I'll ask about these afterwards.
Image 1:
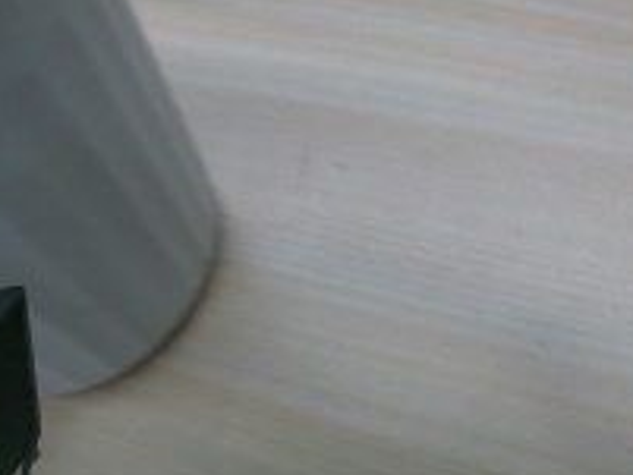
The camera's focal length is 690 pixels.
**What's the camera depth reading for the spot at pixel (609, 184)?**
about 16.9 centimetres

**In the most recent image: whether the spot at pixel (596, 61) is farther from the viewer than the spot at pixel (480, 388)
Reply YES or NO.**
YES

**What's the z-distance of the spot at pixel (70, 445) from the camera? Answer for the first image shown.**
about 15.8 centimetres

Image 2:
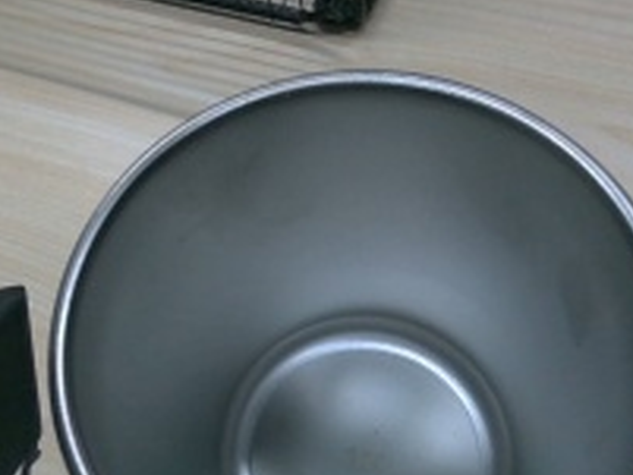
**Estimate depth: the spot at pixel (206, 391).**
about 11.3 centimetres

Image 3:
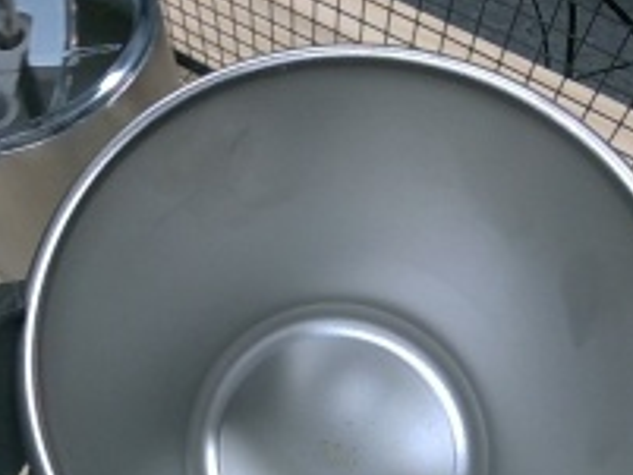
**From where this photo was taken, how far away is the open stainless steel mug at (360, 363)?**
about 12.2 centimetres

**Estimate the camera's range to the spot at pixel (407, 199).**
about 11.0 centimetres

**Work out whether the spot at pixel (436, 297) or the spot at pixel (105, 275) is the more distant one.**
the spot at pixel (436, 297)

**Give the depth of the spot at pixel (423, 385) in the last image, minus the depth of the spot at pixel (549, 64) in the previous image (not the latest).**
-12.5 centimetres

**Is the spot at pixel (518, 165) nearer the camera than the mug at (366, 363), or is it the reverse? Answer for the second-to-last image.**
the spot at pixel (518, 165)

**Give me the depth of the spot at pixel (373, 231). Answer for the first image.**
about 17.2 centimetres

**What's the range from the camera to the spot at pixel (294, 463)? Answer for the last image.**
about 11.4 centimetres

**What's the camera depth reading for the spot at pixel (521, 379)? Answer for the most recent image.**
about 10.6 centimetres

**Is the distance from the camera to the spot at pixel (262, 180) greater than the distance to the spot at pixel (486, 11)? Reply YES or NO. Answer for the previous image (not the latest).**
NO

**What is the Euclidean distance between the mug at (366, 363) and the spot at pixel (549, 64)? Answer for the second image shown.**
about 16.2 centimetres

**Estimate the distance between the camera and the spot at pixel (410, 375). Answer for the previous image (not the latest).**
about 12.1 centimetres

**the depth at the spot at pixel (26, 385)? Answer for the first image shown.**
about 8.3 centimetres

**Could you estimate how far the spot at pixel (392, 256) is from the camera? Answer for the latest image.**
about 11.7 centimetres

